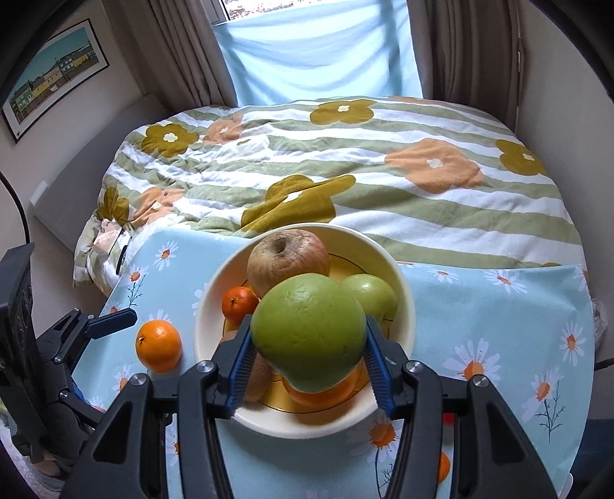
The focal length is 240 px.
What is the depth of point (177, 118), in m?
1.011
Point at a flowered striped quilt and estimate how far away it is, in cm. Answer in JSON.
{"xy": [436, 180], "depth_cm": 50.7}
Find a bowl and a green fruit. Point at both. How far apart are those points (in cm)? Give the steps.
Bowl: pixel (276, 415), depth ~ 16.6 cm
Green fruit: pixel (307, 324), depth ~ 8.5 cm
Difference in the image plane ~ 10.8 cm
Depth difference = 16.6 - 8.5 = 8.1 cm
Total distance = sqrt(difference in the image plane**2 + depth difference**2) = sqrt(10.8**2 + 8.1**2) = 13.5 cm
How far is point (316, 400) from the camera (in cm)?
14.3
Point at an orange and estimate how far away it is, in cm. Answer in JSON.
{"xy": [158, 340], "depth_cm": 19.9}
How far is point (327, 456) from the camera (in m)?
0.149
